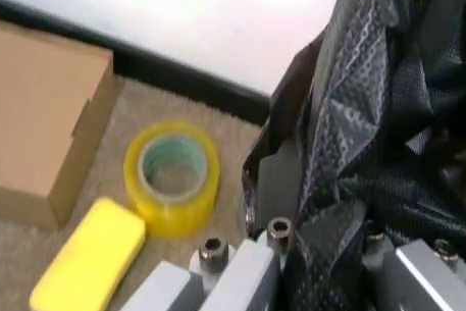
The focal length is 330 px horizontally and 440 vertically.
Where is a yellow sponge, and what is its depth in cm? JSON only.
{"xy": [70, 297], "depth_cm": 33.4}
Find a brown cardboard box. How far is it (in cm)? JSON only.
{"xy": [35, 93], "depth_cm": 40.9}
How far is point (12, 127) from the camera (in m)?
0.377
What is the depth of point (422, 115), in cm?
12.5
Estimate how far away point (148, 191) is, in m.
0.406
